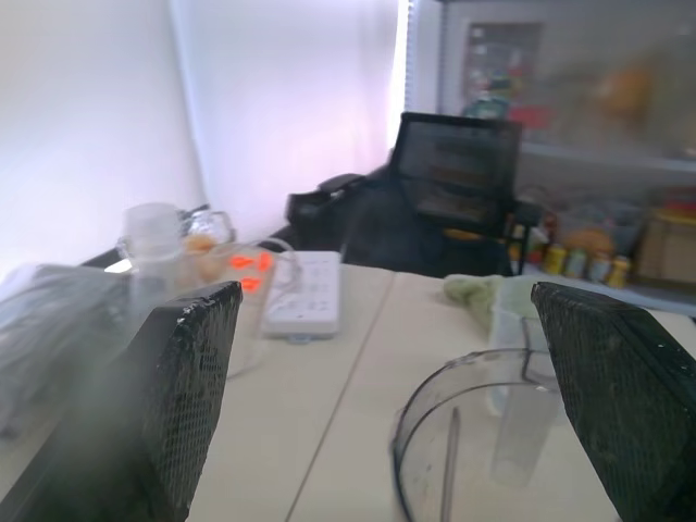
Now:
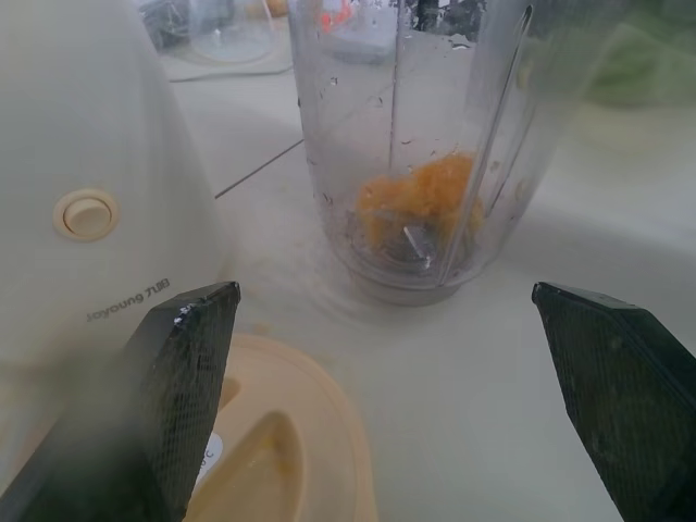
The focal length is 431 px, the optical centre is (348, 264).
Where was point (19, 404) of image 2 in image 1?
out of view
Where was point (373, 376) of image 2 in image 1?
out of view
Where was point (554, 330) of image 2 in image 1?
on the gripper
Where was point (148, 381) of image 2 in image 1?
on the gripper
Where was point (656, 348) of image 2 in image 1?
on the gripper
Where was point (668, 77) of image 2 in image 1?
hidden
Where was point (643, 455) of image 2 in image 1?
on the gripper
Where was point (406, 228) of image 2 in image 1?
out of view
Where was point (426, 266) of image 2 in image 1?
out of view
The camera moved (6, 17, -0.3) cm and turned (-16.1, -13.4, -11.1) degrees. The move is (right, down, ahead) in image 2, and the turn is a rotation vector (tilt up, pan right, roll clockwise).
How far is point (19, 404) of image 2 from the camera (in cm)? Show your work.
Same point in image 1: out of view, so can't triangulate
Depth by eye ~ 18.3 cm
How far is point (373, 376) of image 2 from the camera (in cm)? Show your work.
Same point in image 1: out of view, so can't triangulate
Depth by eye ~ 19.9 cm
